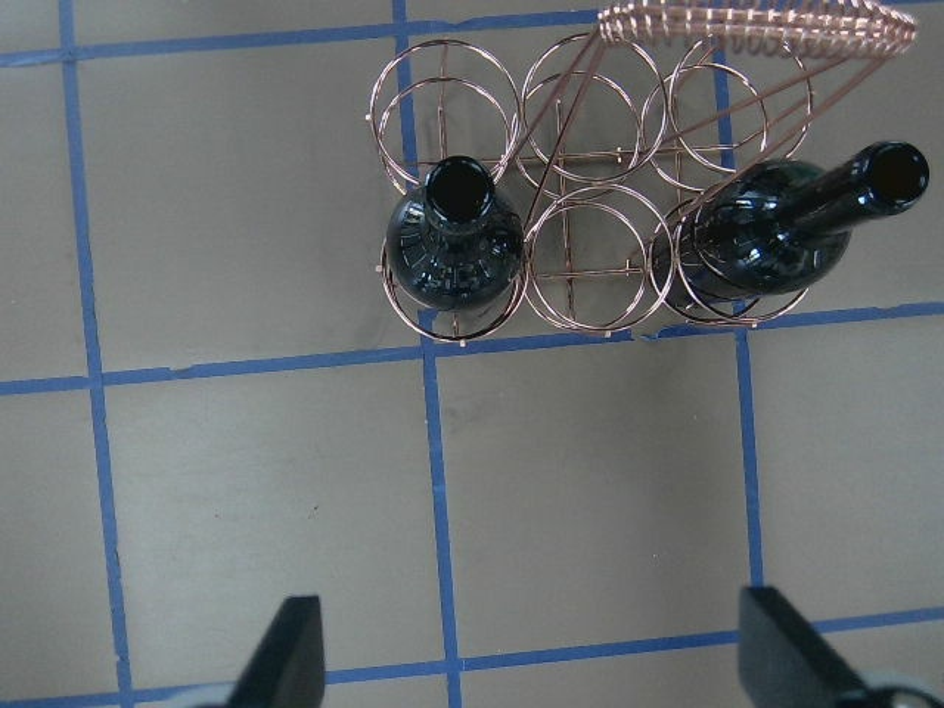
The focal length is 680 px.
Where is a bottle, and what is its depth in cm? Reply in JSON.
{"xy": [453, 232], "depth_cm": 25.8}
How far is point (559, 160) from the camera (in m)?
0.506
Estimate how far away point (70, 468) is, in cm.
49.9
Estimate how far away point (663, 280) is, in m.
0.454
